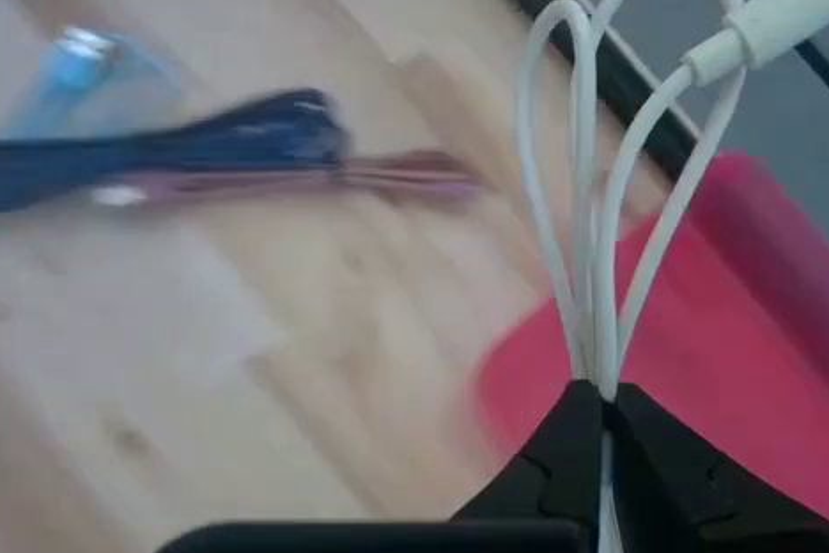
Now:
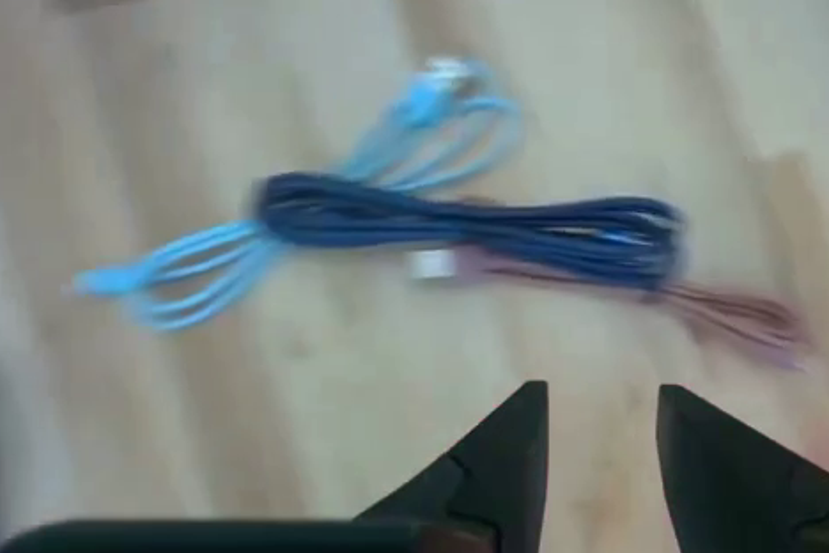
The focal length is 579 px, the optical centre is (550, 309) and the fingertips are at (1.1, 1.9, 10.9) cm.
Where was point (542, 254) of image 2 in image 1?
[220, 156]
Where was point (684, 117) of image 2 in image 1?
[320, 41]
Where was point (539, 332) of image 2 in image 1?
[252, 234]
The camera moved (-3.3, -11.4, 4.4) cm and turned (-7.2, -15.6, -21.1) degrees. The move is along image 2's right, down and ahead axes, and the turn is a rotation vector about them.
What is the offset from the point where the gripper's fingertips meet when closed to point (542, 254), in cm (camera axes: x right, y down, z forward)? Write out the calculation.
In image 1: (220, 156)
Lens distortion: small
With the camera's turn undone = (220, 156) rotated by (7.2, 15.6, 21.1) degrees = (474, 17)
Disparity in y = 17 - 254 = -237 px
Pixels from centre = 17 - 309 = -292 px
Depth = (focal length · move down - pixels from centre · move ahead) / disparity = (579 · (-11.4) - (-292) · 4.4) / (-237) = (-6600.6 - (-1284.8)) / (-237) = -5315.8 / (-237) = 22.4 cm
Right of the camera = (x - centre x) · depth / focal length = (542 - 550) · 22.4 / 579 = -0.3 cm
Down from the camera = (y - centre y) · depth / focal length = (254 - 309) · 22.4 / 579 = -2.1 cm
Offset = (right, down, depth) - fingertips = (-0.3, -2.1, 22.4) - (1.1, 1.9, 10.9) = (-1.4, -4.0, 11.5) cm
Between the fingers? no
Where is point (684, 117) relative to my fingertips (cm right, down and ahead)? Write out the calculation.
In image 1: (320, 41)
Lens distortion: small
With the camera's turn undone = (320, 41) rotated by (7.2, 15.6, 21.1) degrees = (601, -77)
Disparity in y = -77 - 117 = -194 px
Pixels from centre = -77 - 309 = -386 px
Depth = (focal length · move down - pixels from centre · move ahead) / disparity = (579 · (-11.4) - (-386) · 4.4) / (-194) = (-6600.6 - (-1698.4)) / (-194) = -4902.2 / (-194) = 25.3 cm
Right of the camera = (x - centre x) · depth / focal length = (684 - 550) · 25.3 / 579 = 5.9 cm
Down from the camera = (y - centre y) · depth / focal length = (117 - 309) · 25.3 / 579 = -8.4 cm
Offset = (right, down, depth) - fingertips = (5.9, -8.4, 25.3) - (1.1, 1.9, 10.9) = (4.8, -10.3, 14.4) cm
Between the fingers? no
